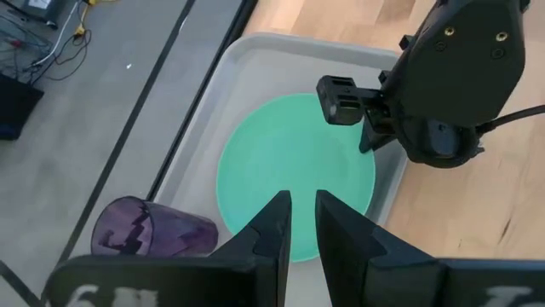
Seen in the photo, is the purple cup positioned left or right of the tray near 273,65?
Left
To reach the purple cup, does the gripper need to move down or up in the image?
Down
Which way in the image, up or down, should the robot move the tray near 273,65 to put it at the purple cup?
Down
